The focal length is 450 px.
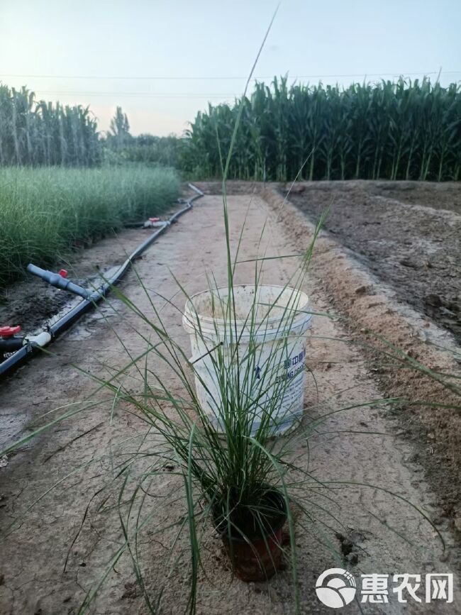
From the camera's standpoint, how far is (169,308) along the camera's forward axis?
3.48 metres

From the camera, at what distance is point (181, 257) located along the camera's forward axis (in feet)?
16.6

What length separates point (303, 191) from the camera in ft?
35.3

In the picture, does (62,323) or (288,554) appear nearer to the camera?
(288,554)

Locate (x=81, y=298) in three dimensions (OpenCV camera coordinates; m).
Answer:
(-1.20, -0.07, 3.65)

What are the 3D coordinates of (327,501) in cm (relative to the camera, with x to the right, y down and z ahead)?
(33, 66, 153)

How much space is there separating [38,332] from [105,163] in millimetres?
10764

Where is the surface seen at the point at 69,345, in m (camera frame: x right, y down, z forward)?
(-1.02, 0.24, 2.87)

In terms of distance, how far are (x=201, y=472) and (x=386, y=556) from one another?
615mm

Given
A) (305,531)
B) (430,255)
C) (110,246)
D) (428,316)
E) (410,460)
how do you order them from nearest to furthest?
(305,531) → (410,460) → (428,316) → (430,255) → (110,246)

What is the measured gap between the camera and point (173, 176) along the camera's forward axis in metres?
12.0

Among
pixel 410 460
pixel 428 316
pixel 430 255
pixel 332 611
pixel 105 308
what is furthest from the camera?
pixel 430 255

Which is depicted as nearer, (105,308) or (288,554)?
(288,554)

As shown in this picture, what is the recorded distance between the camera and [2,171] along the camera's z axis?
6.18 meters

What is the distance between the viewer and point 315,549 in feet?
4.42

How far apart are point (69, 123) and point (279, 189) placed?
5493 mm

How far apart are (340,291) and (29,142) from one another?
345 inches

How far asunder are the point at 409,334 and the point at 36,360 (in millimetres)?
2095

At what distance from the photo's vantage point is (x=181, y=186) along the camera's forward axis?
45.5 feet

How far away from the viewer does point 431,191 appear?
10.4 meters

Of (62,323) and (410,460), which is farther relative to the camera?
(62,323)

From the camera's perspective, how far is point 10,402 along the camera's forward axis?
2223 mm

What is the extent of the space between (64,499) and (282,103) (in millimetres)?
12818
